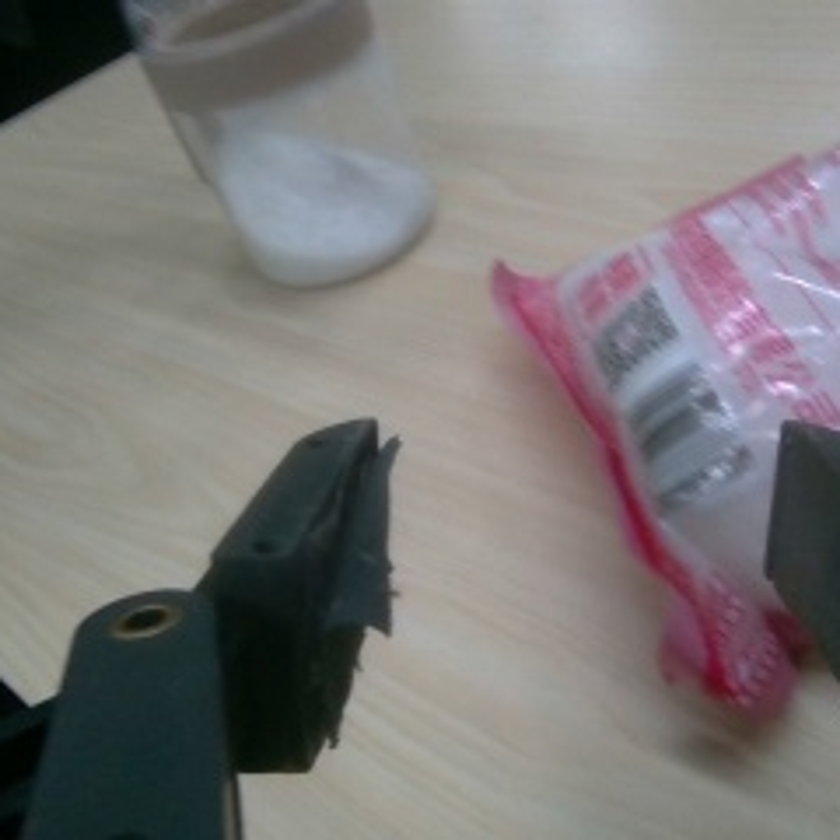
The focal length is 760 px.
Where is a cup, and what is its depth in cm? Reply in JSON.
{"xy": [267, 71], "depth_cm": 23.8}
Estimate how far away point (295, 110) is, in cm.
25.0
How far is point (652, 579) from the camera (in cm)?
18.0
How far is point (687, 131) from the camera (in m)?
0.32
